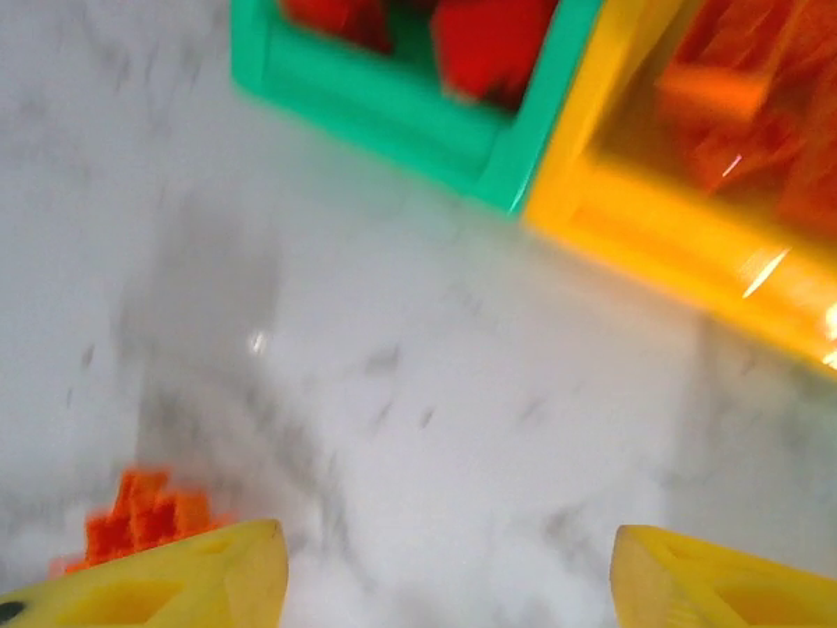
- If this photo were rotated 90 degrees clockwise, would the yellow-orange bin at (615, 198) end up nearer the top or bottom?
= bottom
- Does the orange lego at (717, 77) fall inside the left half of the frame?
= no
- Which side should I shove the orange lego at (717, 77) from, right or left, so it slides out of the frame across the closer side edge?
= left
